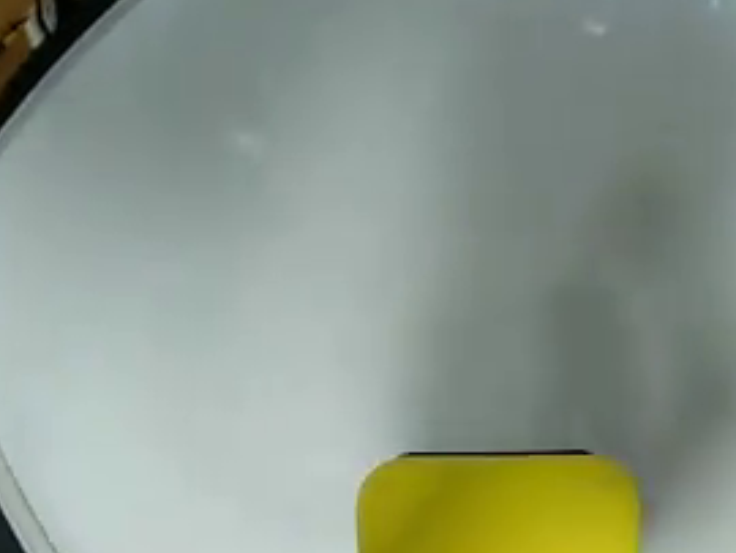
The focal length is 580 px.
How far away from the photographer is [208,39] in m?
0.215

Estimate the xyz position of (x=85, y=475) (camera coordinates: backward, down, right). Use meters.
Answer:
(-0.186, 0.064, -0.108)

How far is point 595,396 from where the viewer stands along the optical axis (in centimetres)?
14.7

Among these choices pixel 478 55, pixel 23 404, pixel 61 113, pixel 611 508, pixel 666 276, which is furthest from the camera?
pixel 61 113

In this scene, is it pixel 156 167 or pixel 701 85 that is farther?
pixel 156 167

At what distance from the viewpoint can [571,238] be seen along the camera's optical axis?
159 millimetres

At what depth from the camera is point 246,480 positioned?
16.8 cm

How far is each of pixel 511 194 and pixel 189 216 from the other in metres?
0.107

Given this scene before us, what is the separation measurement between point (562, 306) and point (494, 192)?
0.040 metres

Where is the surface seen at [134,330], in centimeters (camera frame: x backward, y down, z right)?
(-19.1, 1.5, -8.3)

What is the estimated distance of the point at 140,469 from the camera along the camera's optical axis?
180mm

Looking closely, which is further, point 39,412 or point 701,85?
point 39,412

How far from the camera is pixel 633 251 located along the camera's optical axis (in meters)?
0.154

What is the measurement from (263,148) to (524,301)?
0.334 ft

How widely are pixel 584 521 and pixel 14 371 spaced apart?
22.3 cm

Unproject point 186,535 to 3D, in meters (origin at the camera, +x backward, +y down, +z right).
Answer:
(-0.170, 0.080, -0.063)

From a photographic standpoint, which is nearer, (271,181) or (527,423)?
(527,423)

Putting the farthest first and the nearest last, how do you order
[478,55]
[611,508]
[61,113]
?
[61,113]
[478,55]
[611,508]

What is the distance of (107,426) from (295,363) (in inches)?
3.06

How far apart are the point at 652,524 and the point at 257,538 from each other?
119 millimetres

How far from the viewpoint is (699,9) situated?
0.168 m

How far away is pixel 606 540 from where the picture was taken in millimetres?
77

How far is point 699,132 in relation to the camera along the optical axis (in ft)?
0.516
